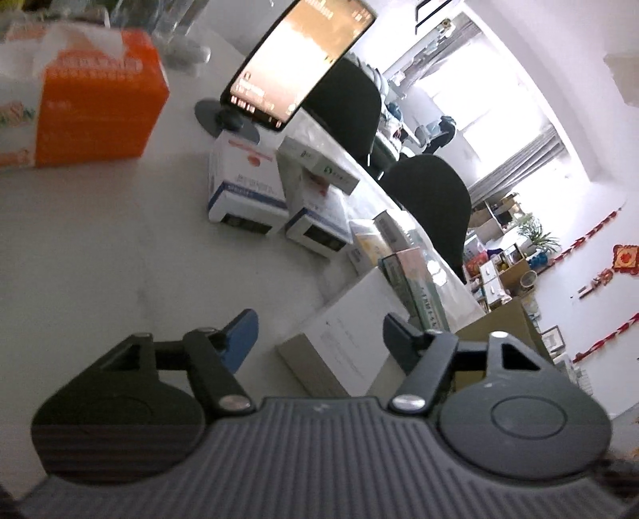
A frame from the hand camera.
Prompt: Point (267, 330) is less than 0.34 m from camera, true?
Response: yes

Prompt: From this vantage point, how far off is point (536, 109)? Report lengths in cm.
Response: approximately 332 cm

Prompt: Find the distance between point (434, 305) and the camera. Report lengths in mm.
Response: approximately 306 mm

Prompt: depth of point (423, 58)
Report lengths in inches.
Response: approximately 136 in

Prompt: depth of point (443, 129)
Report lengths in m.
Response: approximately 3.79 m

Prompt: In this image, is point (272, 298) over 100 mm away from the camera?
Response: yes

